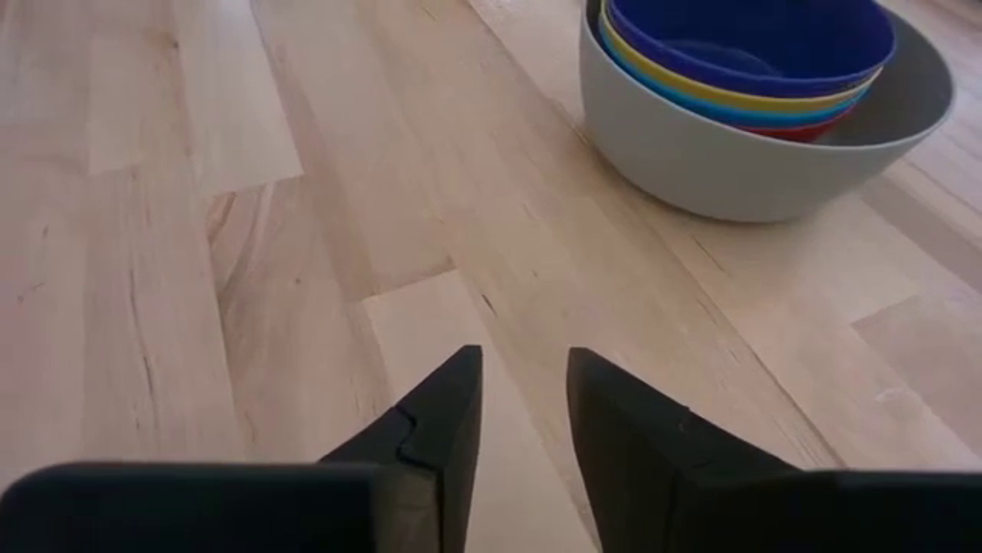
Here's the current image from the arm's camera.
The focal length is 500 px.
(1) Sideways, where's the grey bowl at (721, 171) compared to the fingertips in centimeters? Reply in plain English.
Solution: I'd say 8.7 centimetres right.
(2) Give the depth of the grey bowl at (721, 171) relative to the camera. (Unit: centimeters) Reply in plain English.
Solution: Looks like 20.9 centimetres.
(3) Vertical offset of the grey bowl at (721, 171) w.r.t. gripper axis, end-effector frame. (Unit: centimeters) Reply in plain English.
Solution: 2.5 centimetres up in the tool frame.
